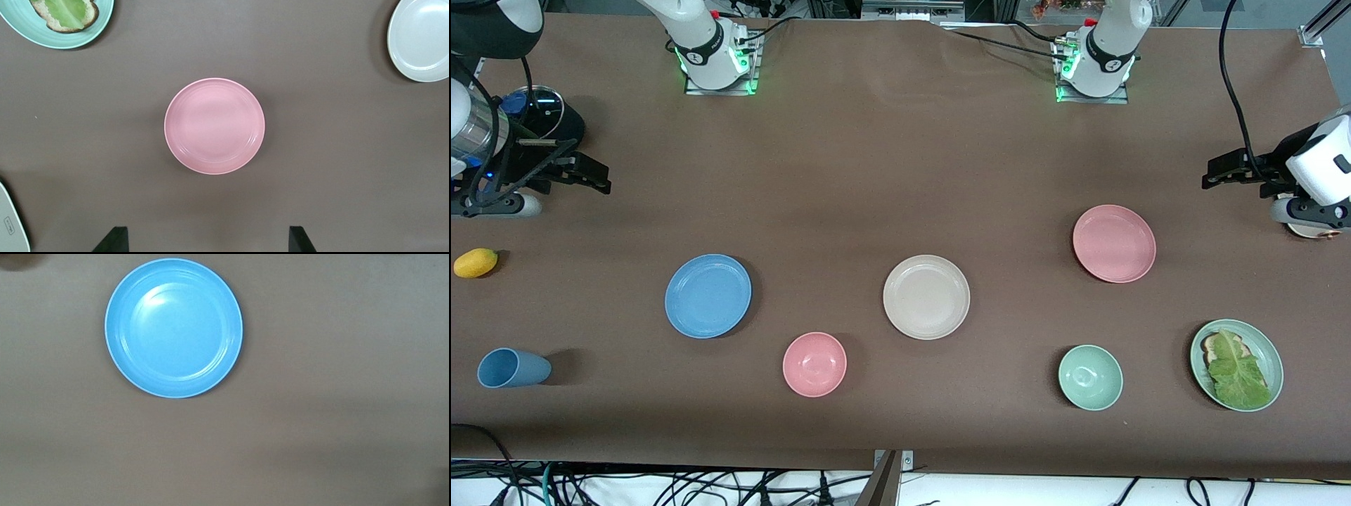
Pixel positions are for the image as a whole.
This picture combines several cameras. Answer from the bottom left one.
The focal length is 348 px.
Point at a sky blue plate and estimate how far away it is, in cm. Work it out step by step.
Position in the image: (172, 326)
Edge pixels: (174, 258), (174, 398)
Size in the image = 398 − 258 = 140 px
Actual size ≈ 20.1 cm
Depth = focal length × actual size ÷ size in the image = 348 × 20.1 ÷ 140 = 50.0 cm
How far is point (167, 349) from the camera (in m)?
0.523
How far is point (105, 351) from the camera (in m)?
0.530
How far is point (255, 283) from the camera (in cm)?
51.0
